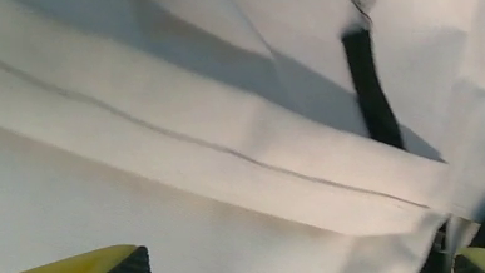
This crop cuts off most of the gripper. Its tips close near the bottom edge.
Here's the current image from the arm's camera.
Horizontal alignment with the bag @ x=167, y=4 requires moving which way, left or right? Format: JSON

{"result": "left"}

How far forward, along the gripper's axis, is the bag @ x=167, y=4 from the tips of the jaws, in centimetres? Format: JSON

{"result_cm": 10.4}

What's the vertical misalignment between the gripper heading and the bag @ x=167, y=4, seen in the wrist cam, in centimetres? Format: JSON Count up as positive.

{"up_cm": 2.1}

